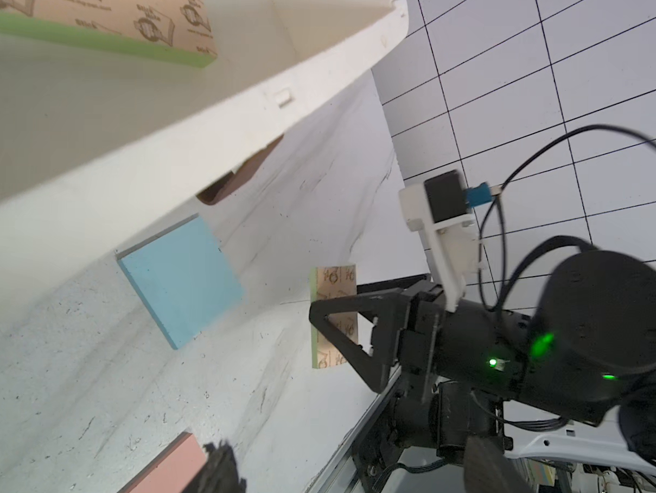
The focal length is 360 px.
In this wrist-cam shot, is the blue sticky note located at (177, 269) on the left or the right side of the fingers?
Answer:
Left.
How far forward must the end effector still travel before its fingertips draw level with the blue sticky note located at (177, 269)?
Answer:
~198 mm.
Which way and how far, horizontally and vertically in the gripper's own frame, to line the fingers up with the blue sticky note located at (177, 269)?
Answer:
137 mm to the left, 62 mm down.
